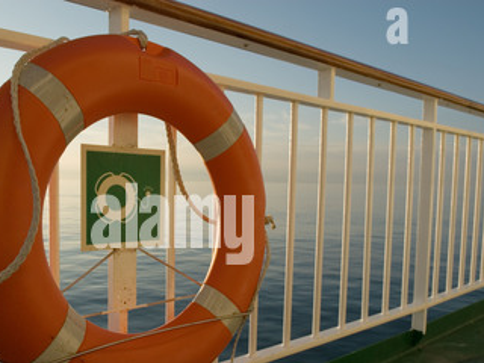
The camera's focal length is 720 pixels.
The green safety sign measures 0.7 feet across.
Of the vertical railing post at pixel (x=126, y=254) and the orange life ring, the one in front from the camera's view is the orange life ring.
